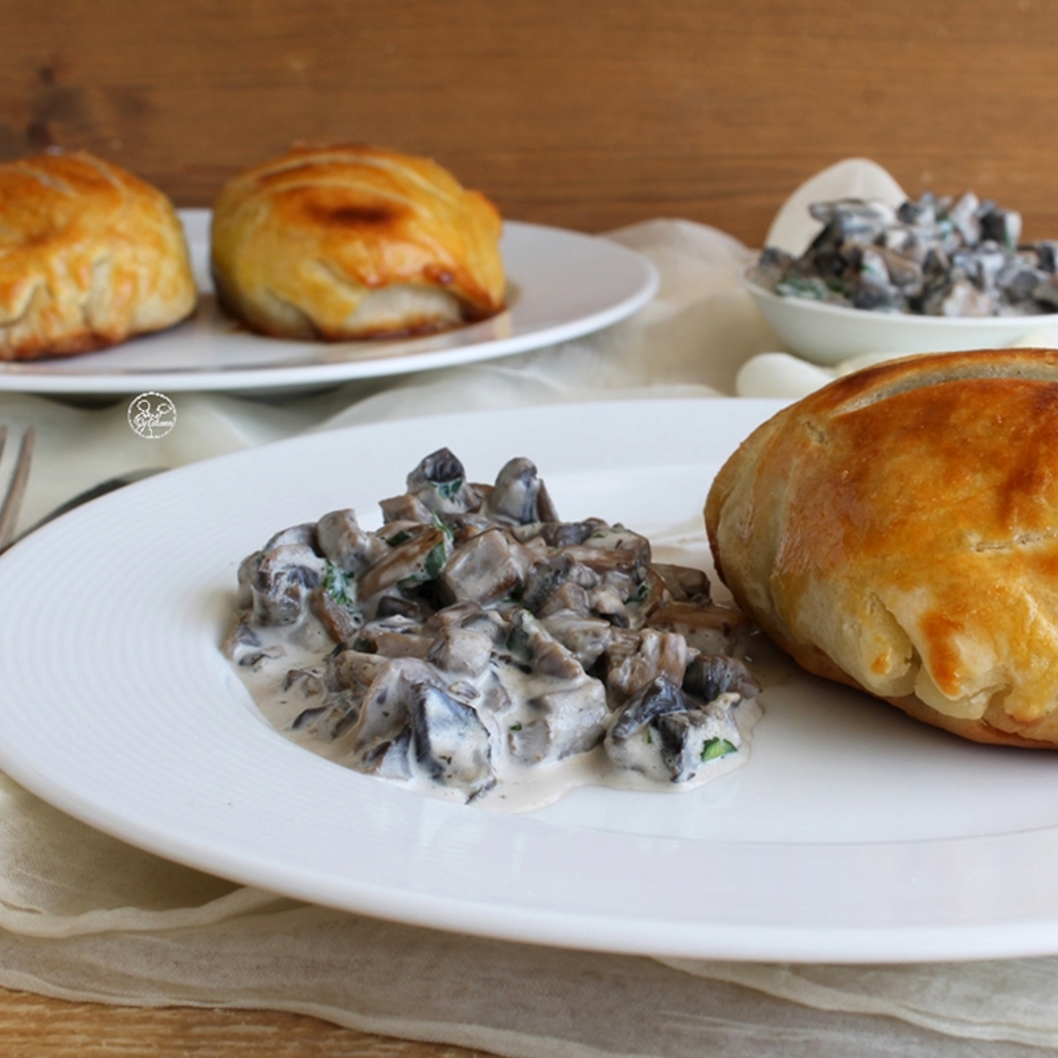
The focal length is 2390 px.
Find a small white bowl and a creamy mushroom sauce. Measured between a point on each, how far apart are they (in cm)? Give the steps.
Small white bowl: at (923, 332), depth: about 61.1 cm
Creamy mushroom sauce: at (491, 644), depth: about 41.9 cm
Difference in the image plane: about 12.3 cm
Depth difference = 61.1 - 41.9 = 19.2 cm
Straight-line distance = sqrt(difference in the image plane^2 + depth difference^2) = sqrt(12.3^2 + 19.2^2) = 22.8 cm
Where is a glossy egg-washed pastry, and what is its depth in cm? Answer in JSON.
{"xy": [1034, 549], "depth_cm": 40.1}
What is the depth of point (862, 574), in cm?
41.1
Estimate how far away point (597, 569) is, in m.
0.448
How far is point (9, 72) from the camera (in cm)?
83.2
